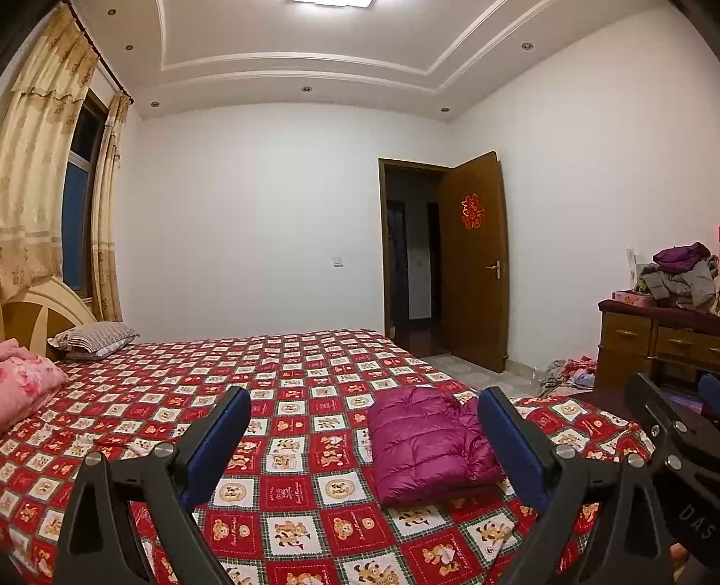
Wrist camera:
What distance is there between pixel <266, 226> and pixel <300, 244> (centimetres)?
around 35.0 cm

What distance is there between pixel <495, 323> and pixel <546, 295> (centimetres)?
around 63.0 cm

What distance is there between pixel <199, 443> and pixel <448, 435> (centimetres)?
around 47.0 cm

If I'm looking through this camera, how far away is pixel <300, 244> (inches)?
around 99.7 in

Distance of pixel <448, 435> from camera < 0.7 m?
yes

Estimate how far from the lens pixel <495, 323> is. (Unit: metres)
around 2.462 m

